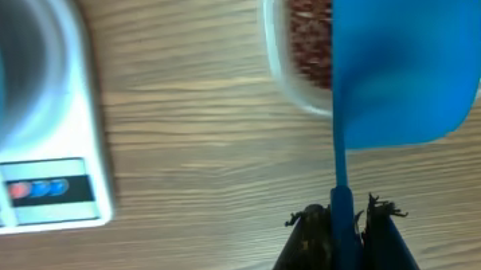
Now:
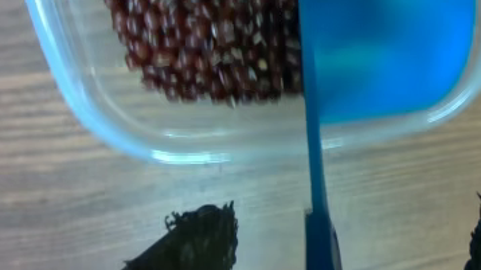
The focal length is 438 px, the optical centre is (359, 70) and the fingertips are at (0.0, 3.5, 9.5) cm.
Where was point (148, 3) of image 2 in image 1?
[310, 27]
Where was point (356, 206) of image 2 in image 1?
[425, 190]
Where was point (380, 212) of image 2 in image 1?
[443, 197]
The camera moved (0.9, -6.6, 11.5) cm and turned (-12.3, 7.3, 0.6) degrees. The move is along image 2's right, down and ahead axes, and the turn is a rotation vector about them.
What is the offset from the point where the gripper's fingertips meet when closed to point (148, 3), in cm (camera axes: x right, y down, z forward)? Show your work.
In image 1: (310, 27)
Lens distortion: small
With the camera's turn undone = (310, 27) rotated by (12.3, -7.3, -0.6) degrees = (247, -73)
Shift in x = 247 − 148 = 99 px
Pixels from centre = 247 − 359 = -112 px
Depth = (focal length × move right − pixels from centre × move ahead) / shift = (438 × 0.9 − (-112) × 11.5) / 99 = (394.2 − (-1288)) / 99 = 1682.2 / 99 = 17.0 cm
Right of the camera = (x − centre x) × depth / focal length = (148 − 359) × 17.0 / 438 = -8.2 cm
Down from the camera = (y − centre y) × depth / focal length = (3 − 70) × 17.0 / 438 = -2.6 cm
Offset = (right, down, depth) − fingertips = (-8.2, -2.6, 17.0) − (0.0, 3.5, 9.5) = (-8.2, -6.1, 7.5) cm
Between the fingers? no
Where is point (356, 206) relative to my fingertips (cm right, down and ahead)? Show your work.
In image 1: (425, 190)
Lens distortion: small
With the camera's turn undone = (425, 190) rotated by (12.3, -7.3, -0.6) degrees = (368, 92)
Shift in y = 92 − 206 = -114 px
Pixels from centre = 92 − 70 = 22 px
Depth = (focal length × move down − pixels from centre × move ahead) / shift = (438 × (-6.6) − 22 × 11.5) / (-114) = (-2890.8 − 253) / (-114) = -3143.8 / (-114) = 27.6 cm
Right of the camera = (x − centre x) × depth / focal length = (356 − 359) × 27.6 / 438 = -0.2 cm
Down from the camera = (y − centre y) × depth / focal length = (206 − 70) × 27.6 / 438 = 8.6 cm
Offset = (right, down, depth) − fingertips = (-0.2, 8.6, 27.6) − (0.0, 3.5, 9.5) = (-0.2, 5.1, 18.1) cm
Between the fingers? no
